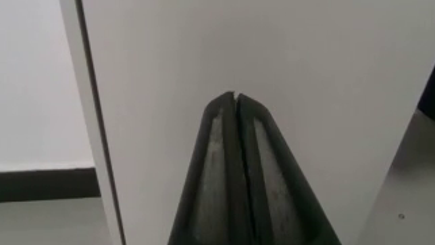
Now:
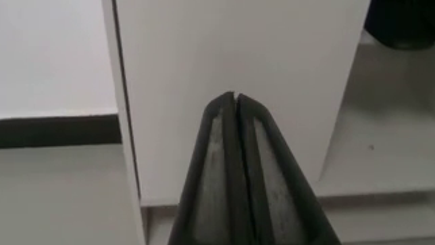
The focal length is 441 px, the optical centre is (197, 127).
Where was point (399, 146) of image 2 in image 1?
[434, 216]
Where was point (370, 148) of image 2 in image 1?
[401, 218]
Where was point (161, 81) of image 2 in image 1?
[156, 178]
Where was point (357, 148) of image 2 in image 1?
[385, 218]
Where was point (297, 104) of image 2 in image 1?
[326, 196]
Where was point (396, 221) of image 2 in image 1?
out of view
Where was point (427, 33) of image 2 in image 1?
out of view
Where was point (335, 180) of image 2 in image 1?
out of view
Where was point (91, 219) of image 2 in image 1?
out of view
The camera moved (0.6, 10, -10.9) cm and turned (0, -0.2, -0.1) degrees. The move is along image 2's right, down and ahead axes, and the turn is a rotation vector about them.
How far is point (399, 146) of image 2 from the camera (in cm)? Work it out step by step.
Match in image 1: (434, 216)
Lens distortion: small
Without the rotation = (434, 216) rotated by (0, 0.2, 0.1) degrees = (436, 217)
Parallax in y = 217 - 146 = 71 px
Pixels from centre = 217 - 127 = 90 px
Depth = (focal length * move down - pixels from centre * move ahead) / parallax = (441 * 10 - 90 * (-10.9)) / 71 = (4410 - (-981)) / 71 = 5391 / 71 = 75.9 cm
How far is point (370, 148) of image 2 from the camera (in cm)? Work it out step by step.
Match in image 1: (401, 218)
Lens distortion: small
Without the rotation = (401, 218) rotated by (0, 0.2, 0.1) degrees = (403, 219)
Parallax in y = 219 - 148 = 71 px
Pixels from centre = 219 - 127 = 92 px
Depth = (focal length * move down - pixels from centre * move ahead) / parallax = (441 * 10 - 92 * (-10.9)) / 71 = (4410 - (-1002.8)) / 71 = 5412.8 / 71 = 76.2 cm
